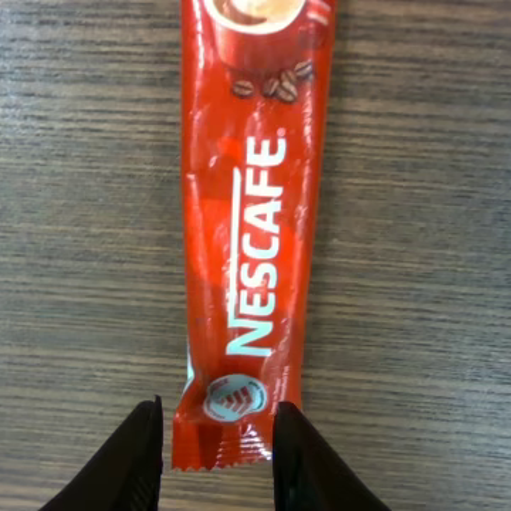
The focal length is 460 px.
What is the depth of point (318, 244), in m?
0.10
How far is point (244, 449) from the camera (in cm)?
10.0
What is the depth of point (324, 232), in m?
0.10
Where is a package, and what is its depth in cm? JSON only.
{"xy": [257, 41], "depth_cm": 8.2}
